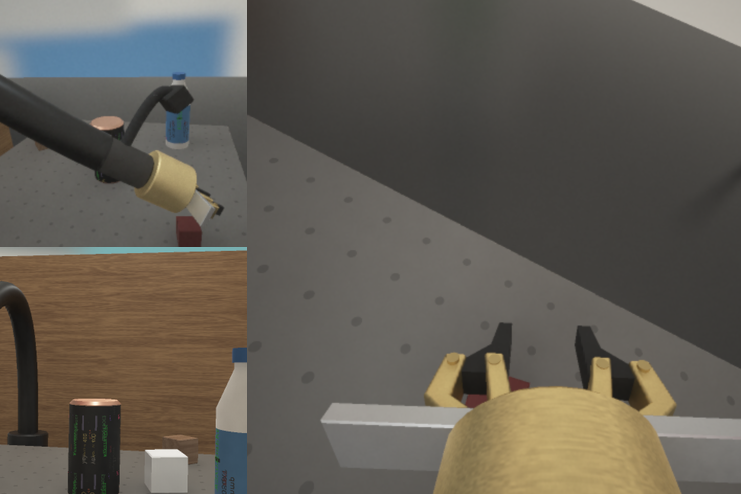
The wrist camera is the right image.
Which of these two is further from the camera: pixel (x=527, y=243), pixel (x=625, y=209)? pixel (x=625, y=209)
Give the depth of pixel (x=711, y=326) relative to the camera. around 94.8cm
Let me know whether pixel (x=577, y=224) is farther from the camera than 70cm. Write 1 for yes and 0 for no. 1
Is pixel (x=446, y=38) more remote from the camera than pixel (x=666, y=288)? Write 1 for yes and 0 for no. 1
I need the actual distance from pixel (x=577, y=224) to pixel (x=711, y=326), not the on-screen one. around 63.7cm
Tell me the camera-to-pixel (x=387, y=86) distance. around 147.0cm
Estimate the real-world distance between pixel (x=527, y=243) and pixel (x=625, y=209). around 53.0cm
